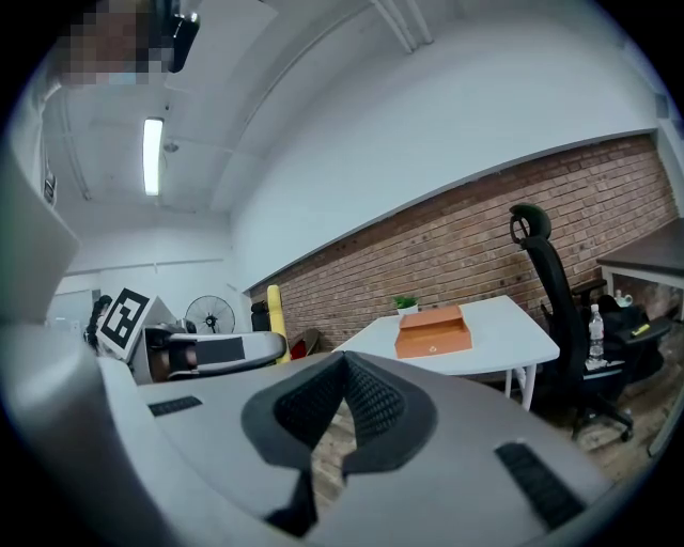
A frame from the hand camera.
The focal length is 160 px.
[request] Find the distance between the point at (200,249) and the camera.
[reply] 2.45 m.
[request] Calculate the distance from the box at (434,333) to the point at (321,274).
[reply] 1.26 m.
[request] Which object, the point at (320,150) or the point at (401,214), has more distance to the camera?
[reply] The point at (320,150).
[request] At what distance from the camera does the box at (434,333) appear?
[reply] 0.56 m.
